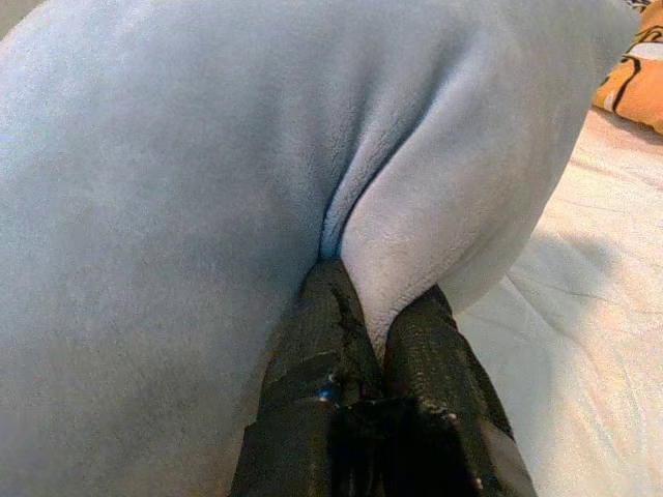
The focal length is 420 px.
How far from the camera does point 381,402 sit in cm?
6.0

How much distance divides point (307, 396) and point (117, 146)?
0.058 m

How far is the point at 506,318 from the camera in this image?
29.7cm

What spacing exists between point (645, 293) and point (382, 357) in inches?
12.24

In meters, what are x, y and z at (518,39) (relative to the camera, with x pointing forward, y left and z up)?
(0.095, -0.043, 0.047)

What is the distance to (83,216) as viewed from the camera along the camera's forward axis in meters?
0.076

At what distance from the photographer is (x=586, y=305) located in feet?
0.972

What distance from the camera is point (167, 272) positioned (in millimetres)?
77

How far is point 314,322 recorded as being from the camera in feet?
0.231

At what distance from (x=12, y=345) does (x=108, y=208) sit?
0.089 ft

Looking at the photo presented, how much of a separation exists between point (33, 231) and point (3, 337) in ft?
0.062

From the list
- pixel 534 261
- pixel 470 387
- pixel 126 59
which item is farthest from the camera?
pixel 534 261

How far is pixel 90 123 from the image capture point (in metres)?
0.080

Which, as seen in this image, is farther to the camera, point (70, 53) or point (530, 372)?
point (530, 372)

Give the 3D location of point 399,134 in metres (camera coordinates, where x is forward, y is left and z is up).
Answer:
(0.089, -0.015, 0.024)

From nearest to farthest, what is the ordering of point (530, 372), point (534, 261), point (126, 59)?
point (126, 59)
point (530, 372)
point (534, 261)

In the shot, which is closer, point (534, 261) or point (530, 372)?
point (530, 372)

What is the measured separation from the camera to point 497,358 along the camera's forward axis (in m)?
0.275

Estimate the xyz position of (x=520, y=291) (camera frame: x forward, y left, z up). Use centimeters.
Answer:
(31.3, -14.3, -3.6)

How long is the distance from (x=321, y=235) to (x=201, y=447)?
0.049 metres

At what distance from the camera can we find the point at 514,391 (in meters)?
0.256

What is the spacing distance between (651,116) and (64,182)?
55.2 centimetres

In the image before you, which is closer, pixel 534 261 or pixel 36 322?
pixel 36 322
